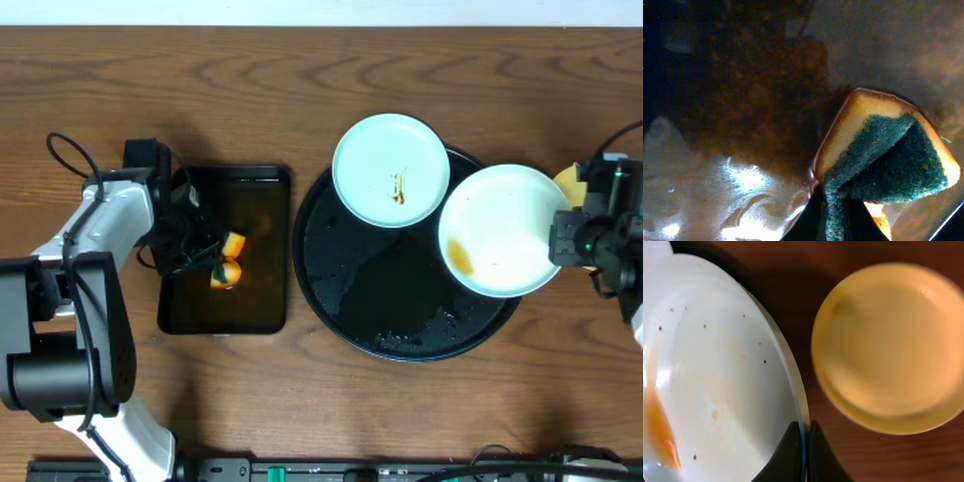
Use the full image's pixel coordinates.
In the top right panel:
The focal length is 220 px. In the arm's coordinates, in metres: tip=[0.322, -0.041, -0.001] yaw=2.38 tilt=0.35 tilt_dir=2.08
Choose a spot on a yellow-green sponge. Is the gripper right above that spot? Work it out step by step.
Yellow-green sponge: at (887, 156)
Where the gripper would land: (826, 183)
Error right in the image ~ 0.022 m
Error up in the image ~ 0.019 m
Image right, in the arm's axes = (cos(yaw), sin(yaw)) = (cos(2.38), sin(2.38)) = (-0.724, 0.690)
Image up, in the arm's axes = (-sin(yaw), cos(yaw)) = (-0.690, -0.724)
Move = error right * image right + error up * image up = 0.022 * (-0.724, 0.690) + 0.019 * (-0.690, -0.724) = (-0.029, 0.001) m
Goal = tip + move = (0.322, -0.041) + (-0.029, 0.001) = (0.293, -0.040) m
Length of the move = sqrt((-0.029)**2 + 0.001**2) = 0.029 m
Lined up (within 0.02 m)? 0.029 >= 0.02, so no
